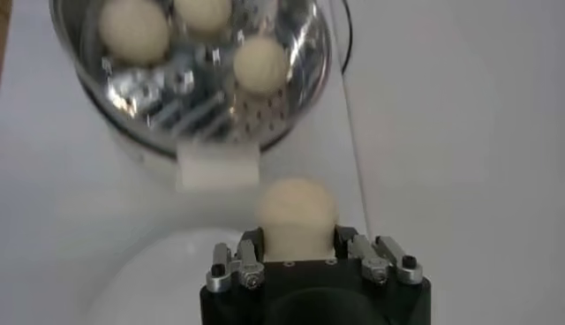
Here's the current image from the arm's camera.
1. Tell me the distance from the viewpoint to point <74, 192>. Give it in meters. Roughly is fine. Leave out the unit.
0.42
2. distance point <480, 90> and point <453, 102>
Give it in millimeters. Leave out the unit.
133
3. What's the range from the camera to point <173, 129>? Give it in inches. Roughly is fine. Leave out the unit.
14
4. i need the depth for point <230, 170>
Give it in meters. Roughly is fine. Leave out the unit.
0.32
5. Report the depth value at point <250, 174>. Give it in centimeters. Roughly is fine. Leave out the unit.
33
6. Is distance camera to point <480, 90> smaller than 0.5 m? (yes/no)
No.
